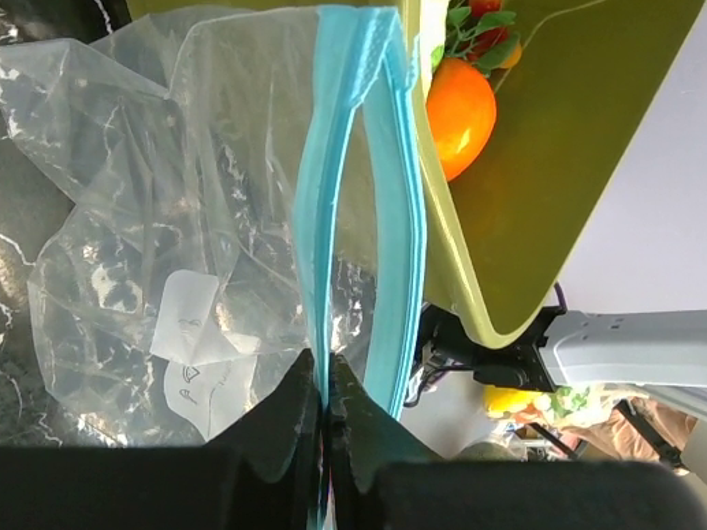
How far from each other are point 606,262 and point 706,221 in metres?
0.147

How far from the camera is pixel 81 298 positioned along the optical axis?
0.268 meters

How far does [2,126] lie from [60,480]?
0.237 meters

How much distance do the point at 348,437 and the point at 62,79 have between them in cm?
22.3

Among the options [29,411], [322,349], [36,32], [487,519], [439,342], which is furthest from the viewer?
[439,342]

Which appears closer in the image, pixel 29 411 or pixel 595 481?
pixel 595 481

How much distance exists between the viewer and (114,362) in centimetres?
29.5

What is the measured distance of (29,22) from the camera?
21.5 centimetres

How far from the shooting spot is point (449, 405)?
779mm

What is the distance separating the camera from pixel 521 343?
547 mm

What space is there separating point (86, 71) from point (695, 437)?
4.225 ft

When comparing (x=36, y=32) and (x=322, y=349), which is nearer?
(x=322, y=349)

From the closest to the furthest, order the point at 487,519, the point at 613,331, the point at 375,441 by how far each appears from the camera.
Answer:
the point at 487,519 → the point at 375,441 → the point at 613,331

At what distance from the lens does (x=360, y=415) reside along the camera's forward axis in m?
0.095

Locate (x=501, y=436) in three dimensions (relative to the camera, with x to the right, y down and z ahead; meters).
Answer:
(0.277, 0.323, 0.996)

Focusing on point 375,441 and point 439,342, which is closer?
point 375,441

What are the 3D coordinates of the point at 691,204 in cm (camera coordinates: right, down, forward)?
(43.3, -7.7, 70.1)

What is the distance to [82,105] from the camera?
238 mm

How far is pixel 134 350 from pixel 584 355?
1.300ft

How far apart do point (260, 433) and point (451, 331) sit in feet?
1.745

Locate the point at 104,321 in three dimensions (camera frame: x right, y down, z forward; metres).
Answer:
(-0.134, 0.030, 0.279)

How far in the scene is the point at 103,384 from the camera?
0.296 metres

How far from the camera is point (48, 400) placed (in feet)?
0.894
